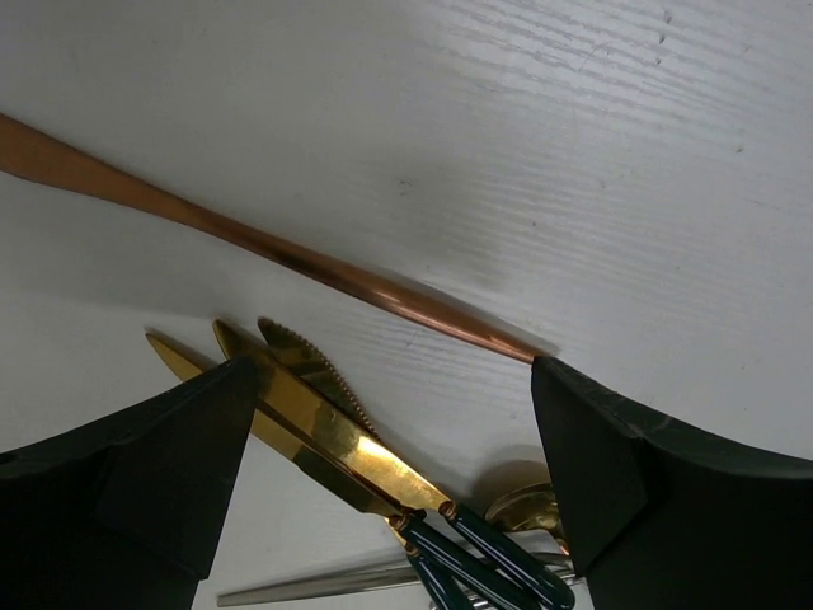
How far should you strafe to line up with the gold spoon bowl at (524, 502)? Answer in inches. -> About 2 in right.
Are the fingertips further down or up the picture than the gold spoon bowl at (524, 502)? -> The fingertips are further up in the picture.
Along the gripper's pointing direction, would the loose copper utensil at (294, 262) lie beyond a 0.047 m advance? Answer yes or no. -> No.
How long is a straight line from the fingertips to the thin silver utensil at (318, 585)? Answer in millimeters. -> 142 mm in a straight line.
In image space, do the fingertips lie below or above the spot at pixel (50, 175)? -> In the photo, the fingertips are below the spot at pixel (50, 175).
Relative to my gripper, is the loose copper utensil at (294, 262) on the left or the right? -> Confirmed: left.
